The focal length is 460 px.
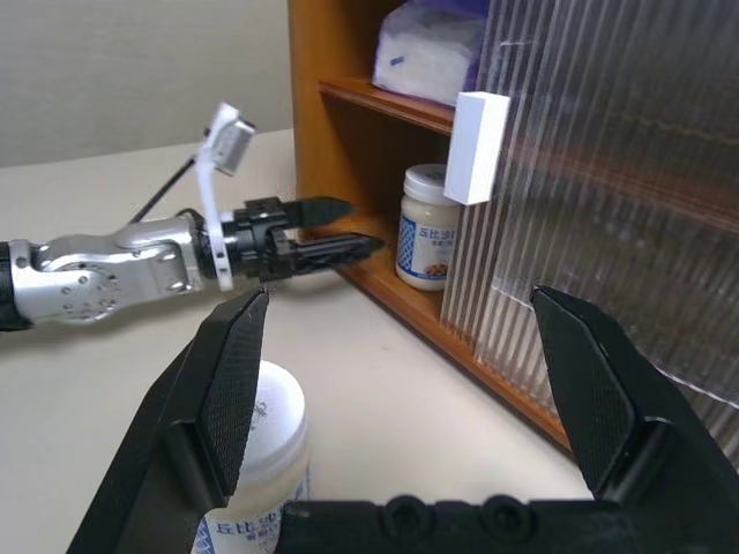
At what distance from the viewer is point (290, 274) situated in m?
0.332

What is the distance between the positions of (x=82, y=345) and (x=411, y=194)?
0.852 feet

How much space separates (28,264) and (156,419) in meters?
0.278

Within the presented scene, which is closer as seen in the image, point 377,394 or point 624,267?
point 624,267

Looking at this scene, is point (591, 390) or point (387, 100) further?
point (387, 100)

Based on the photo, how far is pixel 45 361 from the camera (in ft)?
1.012

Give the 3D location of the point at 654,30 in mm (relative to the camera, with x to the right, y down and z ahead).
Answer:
(109, -92, 169)

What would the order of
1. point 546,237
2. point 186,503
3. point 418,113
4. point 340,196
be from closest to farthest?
point 186,503, point 546,237, point 418,113, point 340,196

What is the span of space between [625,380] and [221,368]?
66 mm

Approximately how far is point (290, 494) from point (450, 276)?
6.90 inches

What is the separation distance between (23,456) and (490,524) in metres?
0.290

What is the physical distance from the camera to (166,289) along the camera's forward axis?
0.318 meters

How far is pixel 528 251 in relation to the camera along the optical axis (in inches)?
9.77

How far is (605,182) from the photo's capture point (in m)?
0.202

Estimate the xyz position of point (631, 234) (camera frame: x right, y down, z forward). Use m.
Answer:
(0.118, -0.018, 0.200)

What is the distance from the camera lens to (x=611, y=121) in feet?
0.627

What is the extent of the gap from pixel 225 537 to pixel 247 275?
191 millimetres

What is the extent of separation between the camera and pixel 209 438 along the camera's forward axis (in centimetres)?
7.0

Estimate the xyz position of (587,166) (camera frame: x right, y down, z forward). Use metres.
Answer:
(0.101, -0.050, 0.206)

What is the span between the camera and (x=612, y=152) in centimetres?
19.6

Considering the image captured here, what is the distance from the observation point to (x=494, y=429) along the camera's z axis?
0.285m

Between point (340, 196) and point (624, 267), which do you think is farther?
point (340, 196)

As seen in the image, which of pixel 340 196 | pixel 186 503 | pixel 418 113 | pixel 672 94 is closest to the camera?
pixel 186 503
